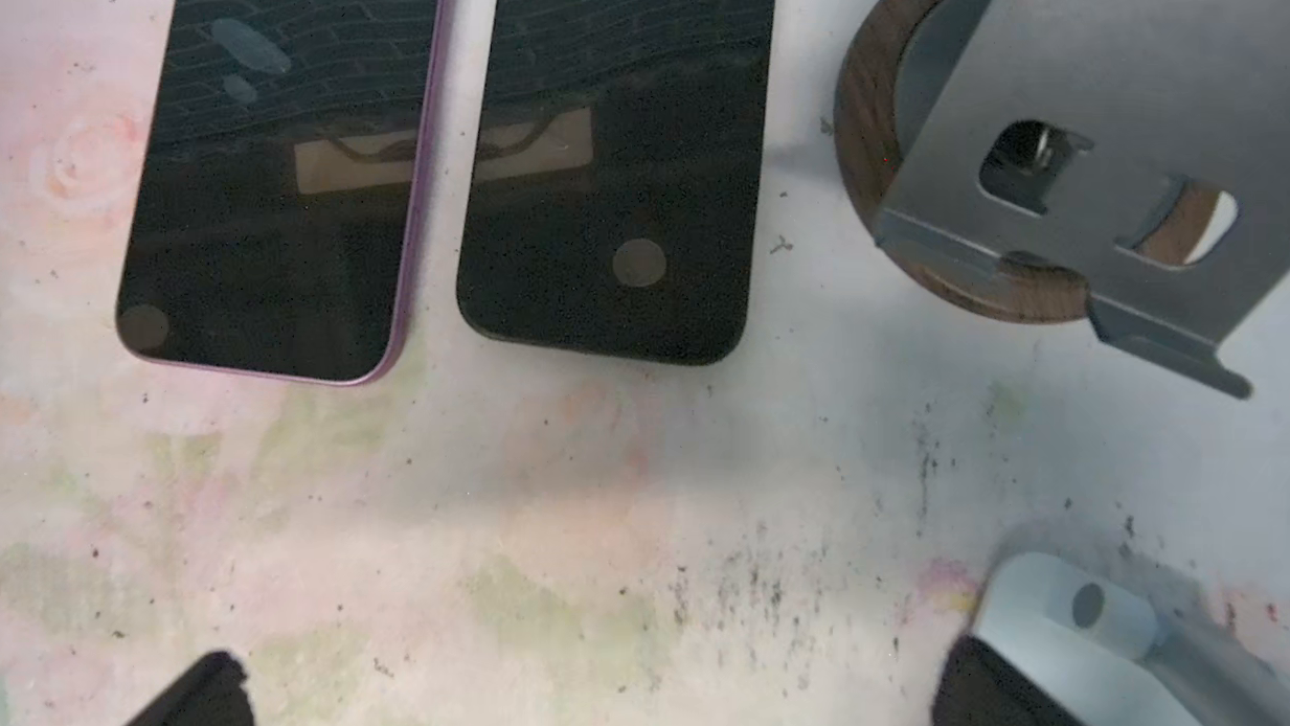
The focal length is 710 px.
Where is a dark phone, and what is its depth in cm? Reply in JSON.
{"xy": [626, 67], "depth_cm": 18.2}
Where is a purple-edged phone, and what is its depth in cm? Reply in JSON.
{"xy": [289, 88], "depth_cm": 18.2}
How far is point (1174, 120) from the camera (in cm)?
12.2
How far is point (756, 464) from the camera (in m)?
0.171
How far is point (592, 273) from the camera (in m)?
0.174
